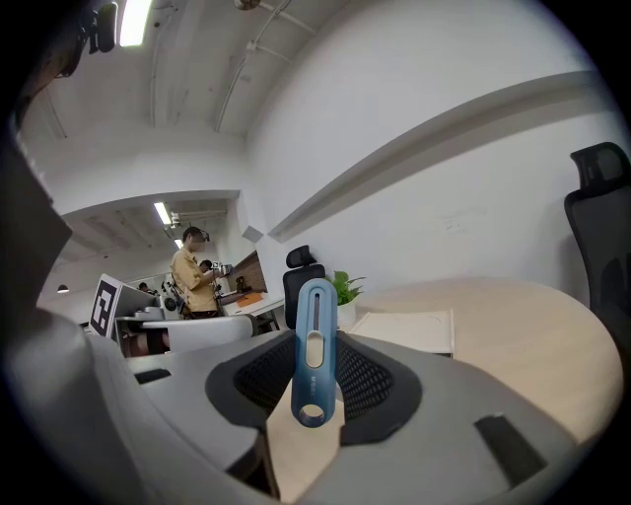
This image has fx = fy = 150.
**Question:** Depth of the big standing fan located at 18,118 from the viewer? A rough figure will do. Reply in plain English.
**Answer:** I don't see a big standing fan.

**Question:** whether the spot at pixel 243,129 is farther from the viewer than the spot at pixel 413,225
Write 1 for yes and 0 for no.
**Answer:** 1

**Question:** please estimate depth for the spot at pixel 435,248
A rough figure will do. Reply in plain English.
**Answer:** Looks like 64 cm.

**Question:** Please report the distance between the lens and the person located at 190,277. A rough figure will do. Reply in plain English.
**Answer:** Roughly 105 cm.

